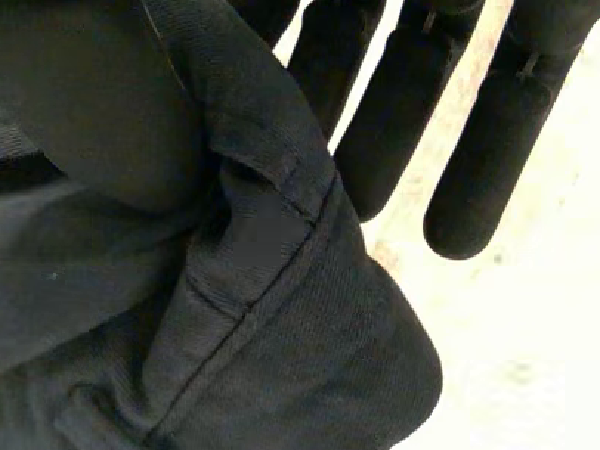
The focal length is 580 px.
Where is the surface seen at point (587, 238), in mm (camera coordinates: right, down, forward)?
(286, 13, 589)

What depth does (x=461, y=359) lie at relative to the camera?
647mm

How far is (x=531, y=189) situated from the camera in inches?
23.96

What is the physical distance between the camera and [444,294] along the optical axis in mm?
652

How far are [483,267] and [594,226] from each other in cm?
11.4

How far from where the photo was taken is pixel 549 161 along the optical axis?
0.600m

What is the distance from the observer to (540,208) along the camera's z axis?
0.606 m

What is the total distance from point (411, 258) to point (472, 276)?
0.224 ft

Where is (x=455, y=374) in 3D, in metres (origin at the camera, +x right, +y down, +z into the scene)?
(0.173, 0.166, 0.651)

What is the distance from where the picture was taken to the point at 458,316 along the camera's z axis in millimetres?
646

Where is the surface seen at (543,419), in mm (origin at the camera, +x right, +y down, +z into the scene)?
(255, 205, 616)

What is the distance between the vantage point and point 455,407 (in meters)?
0.648

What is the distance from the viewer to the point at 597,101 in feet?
1.898

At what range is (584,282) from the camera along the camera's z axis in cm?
59.3
